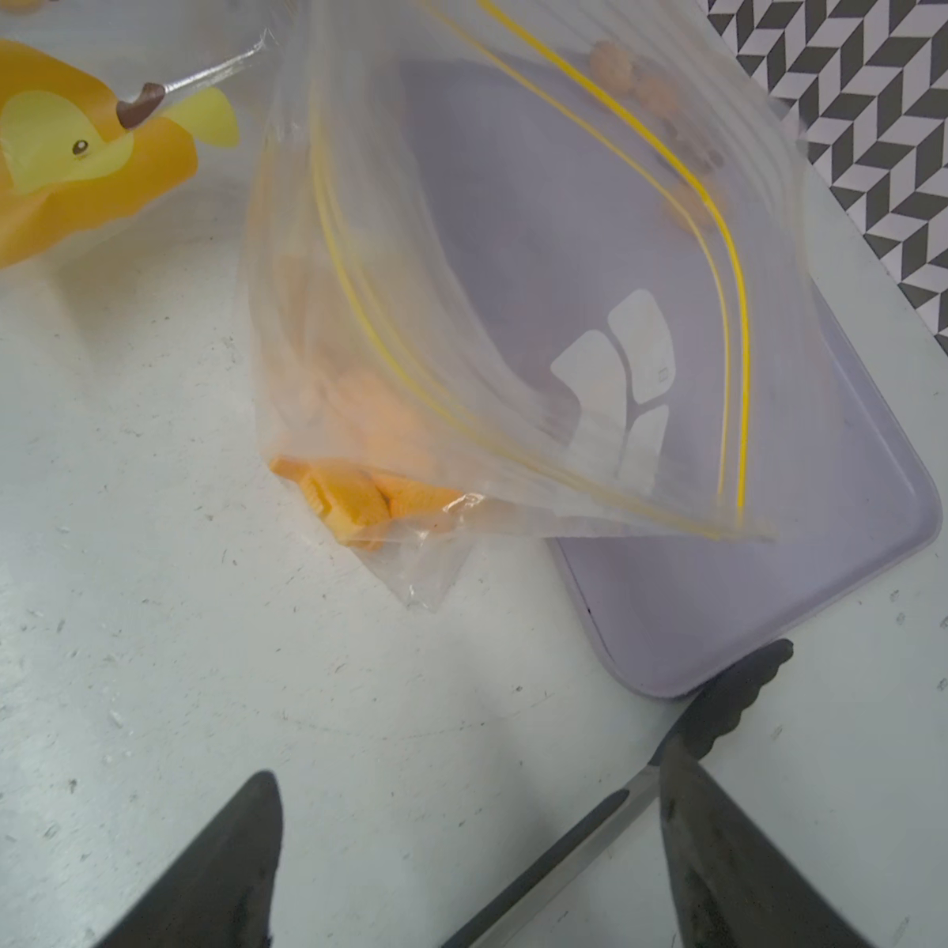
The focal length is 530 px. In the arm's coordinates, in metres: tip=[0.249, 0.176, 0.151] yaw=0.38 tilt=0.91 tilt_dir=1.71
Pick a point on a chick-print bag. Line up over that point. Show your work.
Chick-print bag: at (53, 156)
Going straight down, the gripper lands at: (315, 758)
Gap right in the picture ≈ -0.131 m
Gap up in the picture ≈ 0.211 m
Picture right, in the arm's axes = (cos(yaw), sin(yaw)) = (cos(0.38), sin(0.38)) = (0.929, 0.371)
Picture up, in the arm's axes = (-sin(yaw), cos(yaw)) = (-0.371, 0.929)
Move = gap right × picture right + gap up × picture up = -0.131 × (0.929, 0.371) + 0.211 × (-0.371, 0.929) = (-0.200, 0.147) m
New position = tip + move = (0.249, 0.176) + (-0.200, 0.147) = (0.049, 0.323) m
Length of the move = √((-0.200)² + 0.147²) = 0.248 m
Lined up already (within 0.02 m)? 0.248 ≥ 0.02, so no
